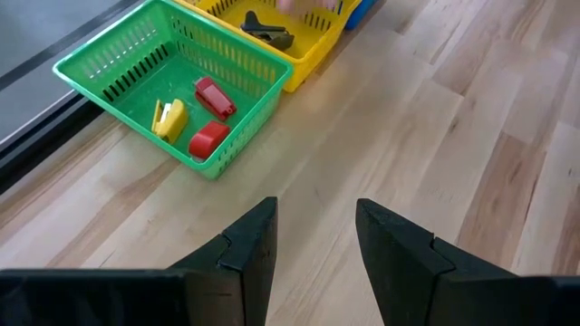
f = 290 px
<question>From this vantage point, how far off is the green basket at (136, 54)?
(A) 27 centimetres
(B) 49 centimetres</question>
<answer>(A)</answer>
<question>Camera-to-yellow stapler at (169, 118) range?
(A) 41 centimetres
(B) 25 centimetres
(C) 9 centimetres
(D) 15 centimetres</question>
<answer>(B)</answer>
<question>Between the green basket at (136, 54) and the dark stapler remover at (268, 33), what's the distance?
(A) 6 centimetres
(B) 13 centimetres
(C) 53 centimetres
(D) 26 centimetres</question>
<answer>(B)</answer>
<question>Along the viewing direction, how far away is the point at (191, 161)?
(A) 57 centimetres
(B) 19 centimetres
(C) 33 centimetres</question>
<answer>(B)</answer>
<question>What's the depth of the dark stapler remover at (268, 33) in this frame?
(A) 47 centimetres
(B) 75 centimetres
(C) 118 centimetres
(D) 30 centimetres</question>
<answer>(D)</answer>
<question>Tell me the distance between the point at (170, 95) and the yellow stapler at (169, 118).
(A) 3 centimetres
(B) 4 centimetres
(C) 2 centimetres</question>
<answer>(B)</answer>
